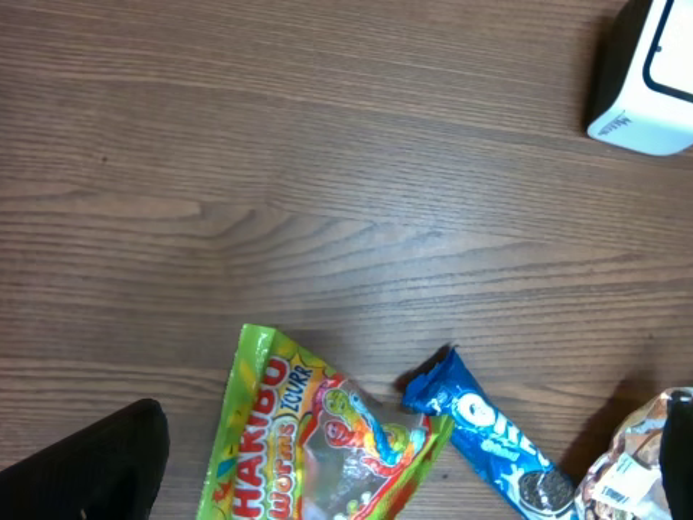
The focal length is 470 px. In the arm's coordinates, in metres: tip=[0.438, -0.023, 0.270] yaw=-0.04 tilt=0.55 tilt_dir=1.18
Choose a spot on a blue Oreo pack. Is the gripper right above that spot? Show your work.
Blue Oreo pack: at (510, 462)
Spot straight below the gripper: (332, 326)
Gap right in the image ≈ 0.131 m
Gap up in the image ≈ -0.100 m
Image right, in the arm's axes = (cos(yaw), sin(yaw)) = (cos(-0.04), sin(-0.04)) = (0.999, -0.040)
Image up, in the arm's axes = (-sin(yaw), cos(yaw)) = (0.040, 0.999)
Move = gap right · image right + gap up · image up = 0.131 · (0.999, -0.040) + (-0.100) · (0.040, 0.999) = (0.127, -0.105) m
Target = tip + move = (0.438, -0.023) + (0.127, -0.105) = (0.565, -0.128) m
Length of the move = √(0.127² + (-0.105)²) = 0.165 m
Lined up (within 0.02 m)? 0.165 ≥ 0.02, so no
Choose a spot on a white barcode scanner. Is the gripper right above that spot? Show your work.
White barcode scanner: at (680, 41)
Spot straight below the gripper: (332, 326)
Gap right in the image ≈ 0.247 m
Gap up in the image ≈ 0.214 m
Image right, in the arm's axes = (cos(yaw), sin(yaw)) = (cos(-0.04), sin(-0.04)) = (0.999, -0.040)
Image up, in the arm's axes = (-sin(yaw), cos(yaw)) = (0.040, 0.999)
Move = gap right · image right + gap up · image up = 0.247 · (0.999, -0.040) + 0.214 · (0.040, 0.999) = (0.255, 0.204) m
Target = tip + move = (0.438, -0.023) + (0.255, 0.204) = (0.693, 0.181) m
Length of the move = √(0.255² + 0.204²) = 0.327 m
Lined up (within 0.02 m)? 0.327 ≥ 0.02, so no
